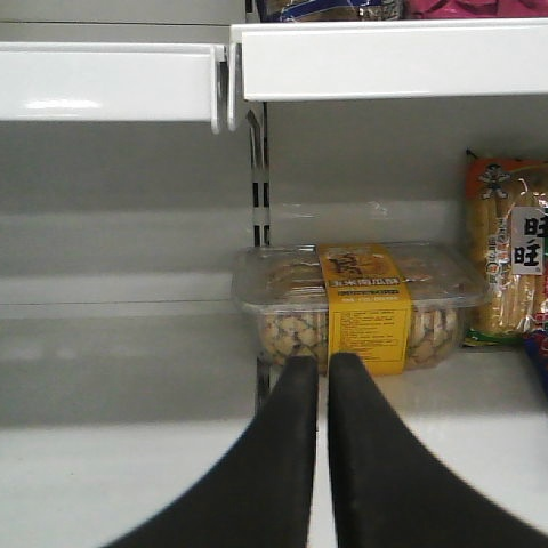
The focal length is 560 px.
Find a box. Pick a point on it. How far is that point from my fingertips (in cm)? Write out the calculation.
Where the fingertips would meet: pixel (319, 395), depth ≈ 12.0 cm
Box: pixel (280, 284), depth ≈ 52.4 cm
Forward = object depth - fingertip depth = 52.4 - 12.0 = 40.4 cm
Right of the fingertips ≈ -3.6 cm
Down from the fingertips ≈ -0.2 cm
Straight-line distance = √(forward² + right² + down²) = √(40.4² + (-3.6)² + (-0.2)²) = 40.6 cm
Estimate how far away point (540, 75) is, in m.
0.234
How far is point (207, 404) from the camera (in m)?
0.496
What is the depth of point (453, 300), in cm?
50.0
